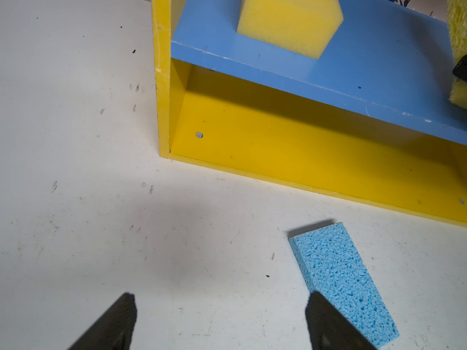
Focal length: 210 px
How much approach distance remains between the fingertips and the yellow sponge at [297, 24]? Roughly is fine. 125 mm more.
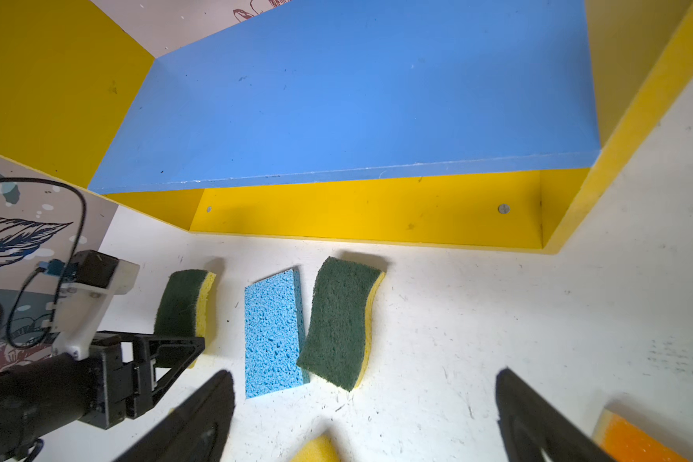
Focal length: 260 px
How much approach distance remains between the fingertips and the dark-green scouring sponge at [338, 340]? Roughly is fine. 126 mm more.
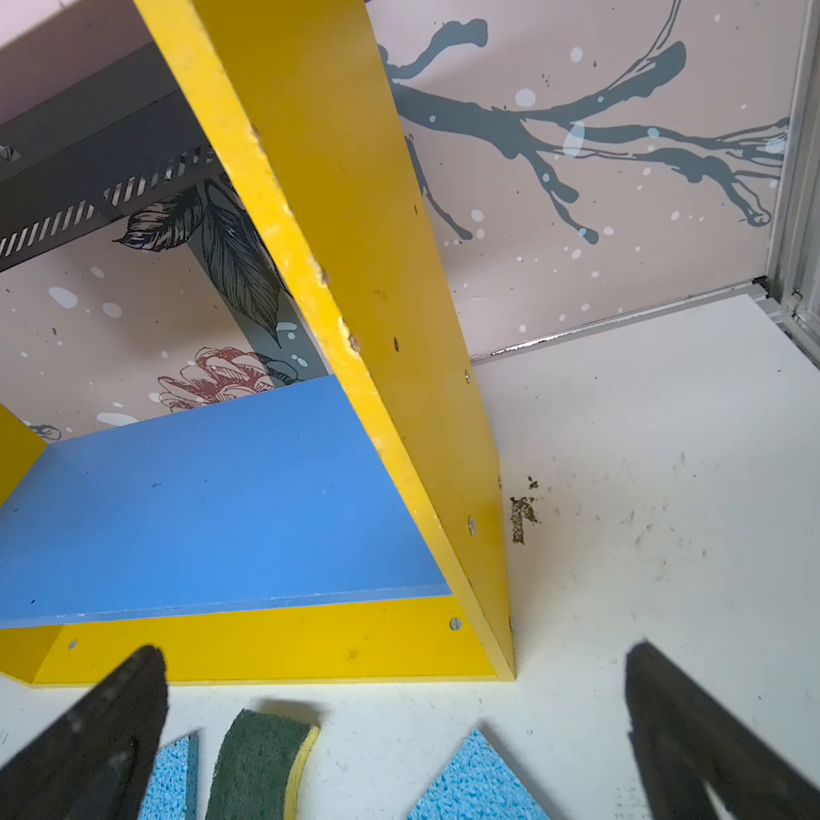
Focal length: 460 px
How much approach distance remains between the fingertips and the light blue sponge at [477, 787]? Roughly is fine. 100 mm more.
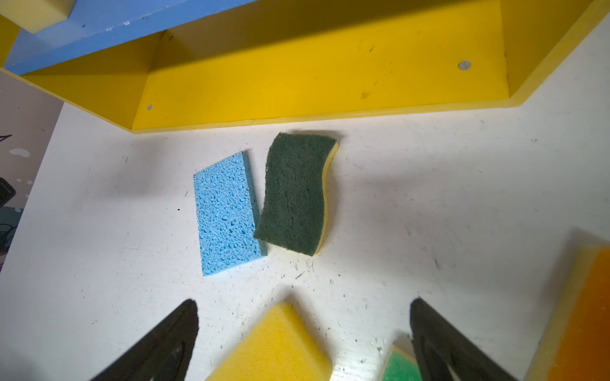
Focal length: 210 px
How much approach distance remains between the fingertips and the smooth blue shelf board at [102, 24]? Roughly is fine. 143 mm more.
